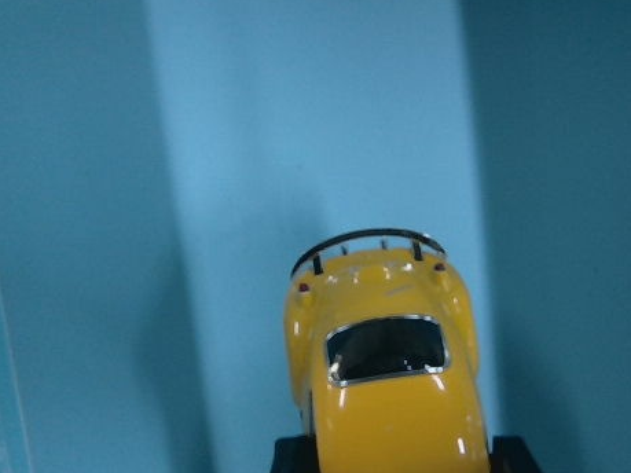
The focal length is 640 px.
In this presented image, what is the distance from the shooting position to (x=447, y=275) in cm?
15.9

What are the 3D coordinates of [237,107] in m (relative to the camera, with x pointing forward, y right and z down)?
(0.208, -0.025, -0.041)

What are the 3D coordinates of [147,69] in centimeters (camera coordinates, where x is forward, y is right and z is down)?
(20.7, -5.3, -5.3)

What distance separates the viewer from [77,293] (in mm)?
213

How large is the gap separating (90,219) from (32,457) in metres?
0.083

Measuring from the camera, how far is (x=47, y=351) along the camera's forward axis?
0.706 ft

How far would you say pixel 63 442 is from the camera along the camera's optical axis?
218mm

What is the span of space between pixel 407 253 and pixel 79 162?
0.113 meters

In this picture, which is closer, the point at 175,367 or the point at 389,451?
the point at 389,451

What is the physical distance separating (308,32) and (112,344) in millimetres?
120

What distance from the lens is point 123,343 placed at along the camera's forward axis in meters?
0.215

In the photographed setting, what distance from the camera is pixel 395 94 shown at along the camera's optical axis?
0.208 m

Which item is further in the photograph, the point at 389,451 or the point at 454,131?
the point at 454,131

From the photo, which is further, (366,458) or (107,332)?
(107,332)

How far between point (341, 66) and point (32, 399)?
15.0 centimetres

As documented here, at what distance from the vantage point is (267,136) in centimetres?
20.9

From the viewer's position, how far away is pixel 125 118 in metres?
0.208

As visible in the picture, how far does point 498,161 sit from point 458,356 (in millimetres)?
91

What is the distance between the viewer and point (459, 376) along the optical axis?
0.449 feet

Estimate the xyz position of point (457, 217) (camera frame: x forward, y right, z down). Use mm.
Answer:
(212, 47, -6)
